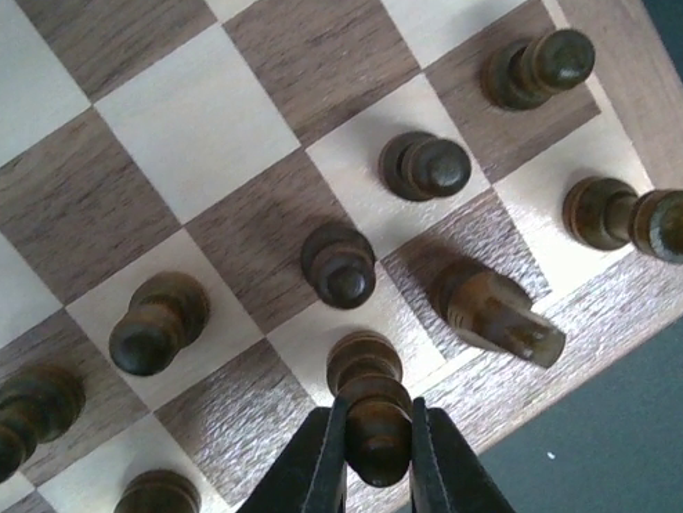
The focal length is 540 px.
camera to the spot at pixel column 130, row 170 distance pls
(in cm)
11.4

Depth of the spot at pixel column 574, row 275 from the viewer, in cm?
12.6

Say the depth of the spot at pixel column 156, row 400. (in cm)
12.4

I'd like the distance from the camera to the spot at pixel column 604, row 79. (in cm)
11.8

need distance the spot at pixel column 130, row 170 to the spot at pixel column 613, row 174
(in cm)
10.7

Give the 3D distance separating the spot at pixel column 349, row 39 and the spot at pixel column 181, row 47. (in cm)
3.4

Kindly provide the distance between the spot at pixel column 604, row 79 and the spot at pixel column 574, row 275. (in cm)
4.6

